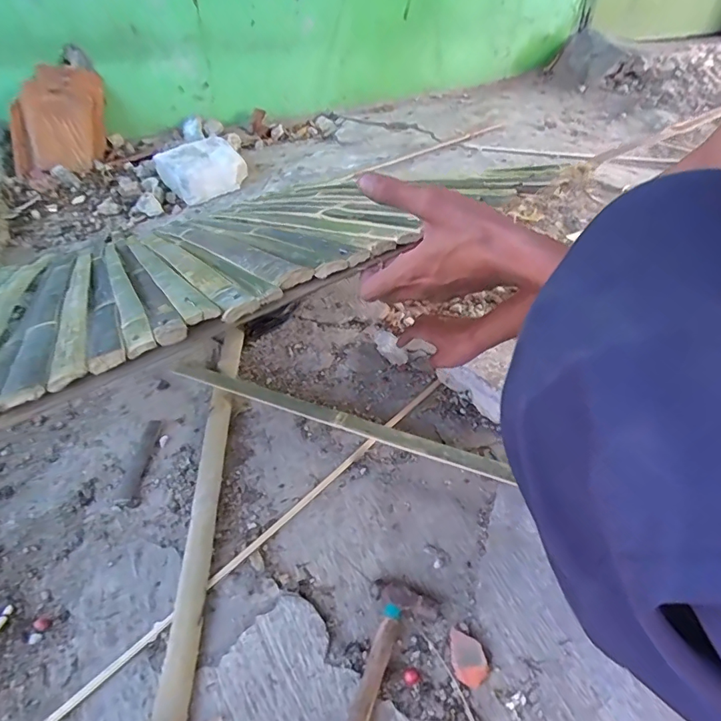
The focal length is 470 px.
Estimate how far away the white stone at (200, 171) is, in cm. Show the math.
Edges: (163, 184), (241, 155)
Actual size ≈ 24.4 cm
Size in the image = sqrt((241 - 163)^2 + (184 - 155)^2) = 83 px
Depth = focal length * actual size / size in the image = 470 * 24.4 / 83 = 138.2 cm
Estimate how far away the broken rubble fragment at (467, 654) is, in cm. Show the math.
Edges: (454, 627), (475, 689)
Actual size ≈ 7.0 cm
Size in the image = sqrt((475 - 454)^2 + (689 - 627)^2) = 65 px
Depth = focal length * actual size / size in the image = 470 * 7.0 / 65 = 50.6 cm
